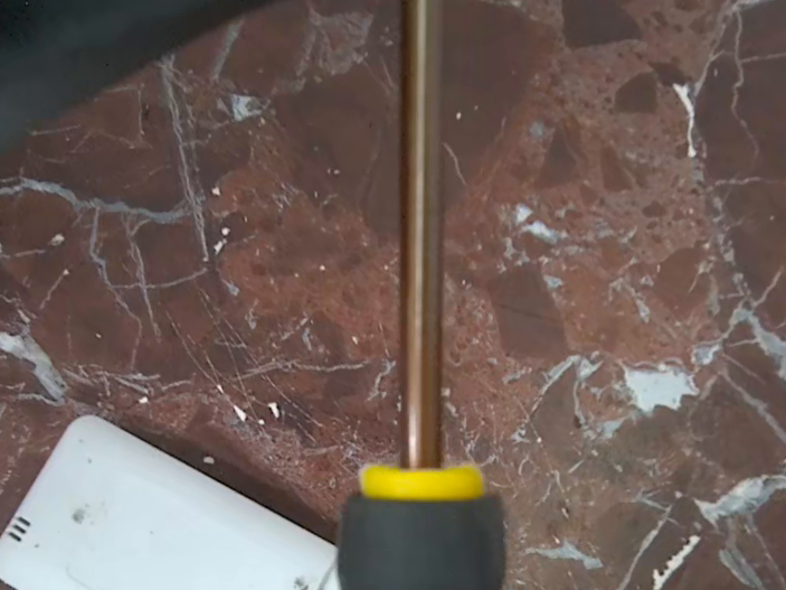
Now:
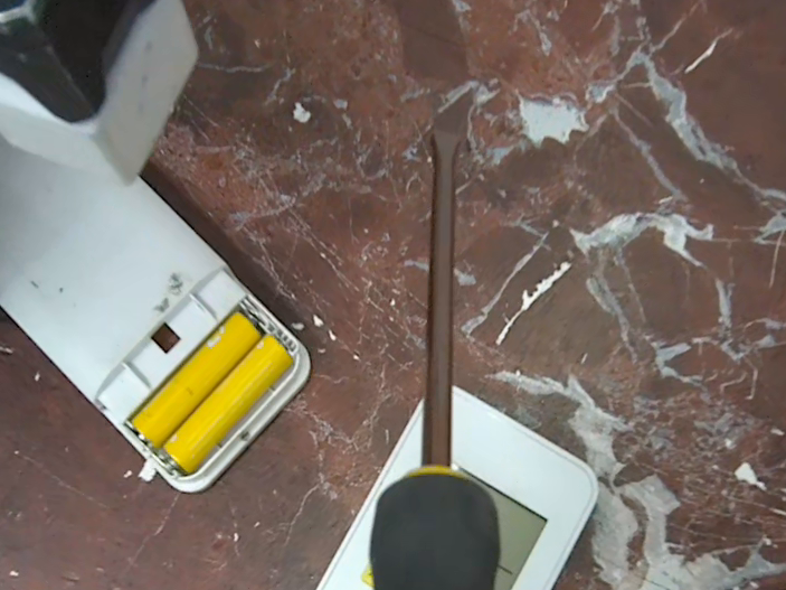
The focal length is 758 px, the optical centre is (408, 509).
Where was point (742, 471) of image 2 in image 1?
out of view
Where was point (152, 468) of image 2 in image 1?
out of view
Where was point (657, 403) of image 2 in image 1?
out of view
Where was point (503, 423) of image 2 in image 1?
out of view
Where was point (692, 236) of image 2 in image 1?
out of view
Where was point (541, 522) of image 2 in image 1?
out of view
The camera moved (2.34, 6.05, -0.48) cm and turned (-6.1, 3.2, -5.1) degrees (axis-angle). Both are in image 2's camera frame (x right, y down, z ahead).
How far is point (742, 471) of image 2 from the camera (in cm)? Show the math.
Same point in image 1: out of view, so can't triangulate
Depth by eye ≈ 22.1 cm
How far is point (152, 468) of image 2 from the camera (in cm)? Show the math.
Same point in image 1: out of view, so can't triangulate
Depth by eye ≈ 22.5 cm
